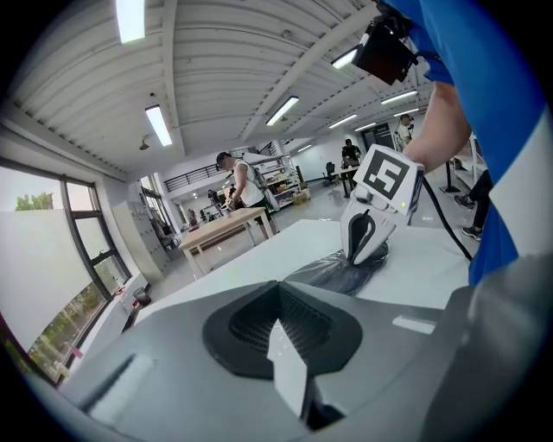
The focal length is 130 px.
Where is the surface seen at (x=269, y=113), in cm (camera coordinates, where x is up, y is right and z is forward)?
(274.1, -16.2, 287.6)

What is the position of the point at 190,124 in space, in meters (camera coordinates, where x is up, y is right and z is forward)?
(1.903, -1.726, 2.037)

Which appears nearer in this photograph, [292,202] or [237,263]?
[237,263]

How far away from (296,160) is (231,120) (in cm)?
311.0

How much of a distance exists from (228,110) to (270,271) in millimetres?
3305

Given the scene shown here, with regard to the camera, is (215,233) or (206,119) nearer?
(215,233)

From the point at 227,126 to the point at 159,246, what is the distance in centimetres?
354.1

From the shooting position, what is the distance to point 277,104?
8.691 ft

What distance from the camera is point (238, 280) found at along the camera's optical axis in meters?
0.34

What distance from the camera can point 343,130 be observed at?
193.89 inches

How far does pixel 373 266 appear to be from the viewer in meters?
0.21

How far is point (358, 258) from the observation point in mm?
209

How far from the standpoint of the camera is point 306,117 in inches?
141.86

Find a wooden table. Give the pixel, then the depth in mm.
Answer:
(220, 229), 1271 mm

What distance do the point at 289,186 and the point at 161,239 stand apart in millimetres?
4533

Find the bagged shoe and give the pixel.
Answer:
(337, 274)

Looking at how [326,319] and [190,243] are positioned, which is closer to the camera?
[326,319]

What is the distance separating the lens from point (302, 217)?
123.33 inches

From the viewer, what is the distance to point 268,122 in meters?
2.81
